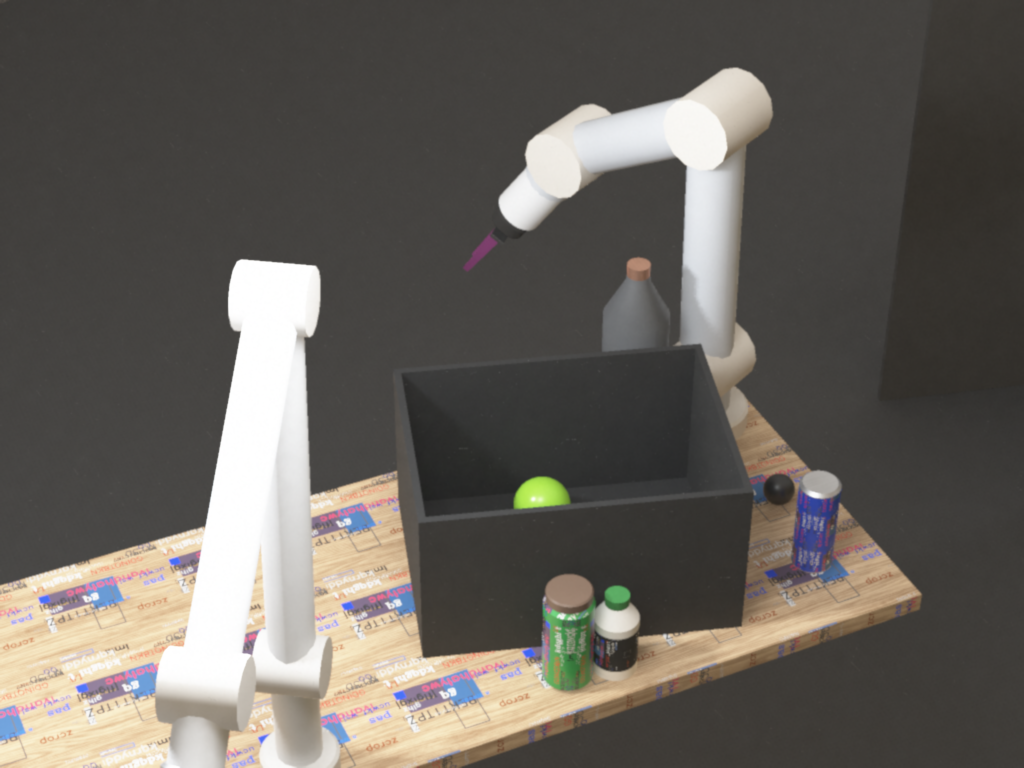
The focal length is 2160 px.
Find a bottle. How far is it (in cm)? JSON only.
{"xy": [616, 636], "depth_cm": 257.4}
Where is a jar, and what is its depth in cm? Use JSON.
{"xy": [568, 632], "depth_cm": 253.9}
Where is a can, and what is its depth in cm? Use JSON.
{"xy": [816, 521], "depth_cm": 271.4}
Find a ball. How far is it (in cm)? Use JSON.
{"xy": [779, 489], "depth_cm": 285.1}
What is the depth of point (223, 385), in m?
4.337
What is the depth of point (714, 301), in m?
2.853
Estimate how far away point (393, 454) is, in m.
4.165
